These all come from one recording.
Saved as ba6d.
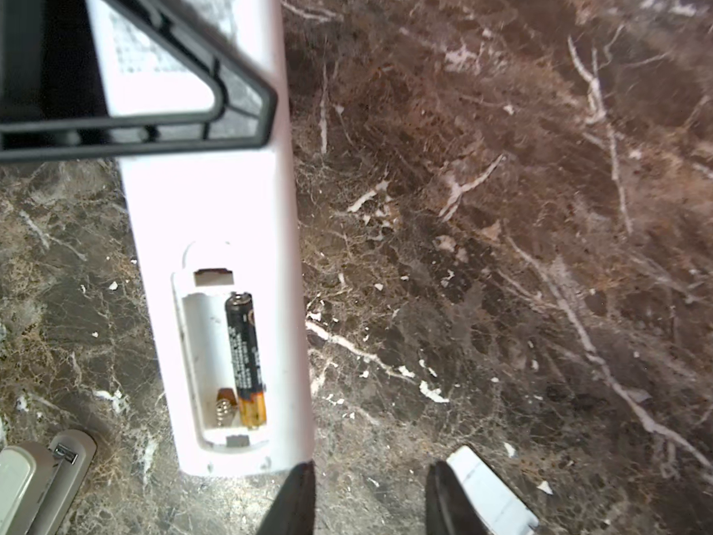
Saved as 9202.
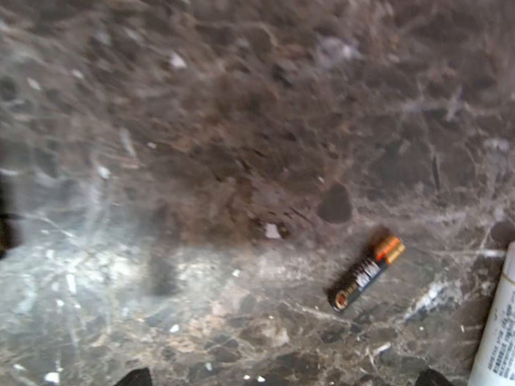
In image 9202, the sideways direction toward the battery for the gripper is right.
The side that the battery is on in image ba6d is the left.
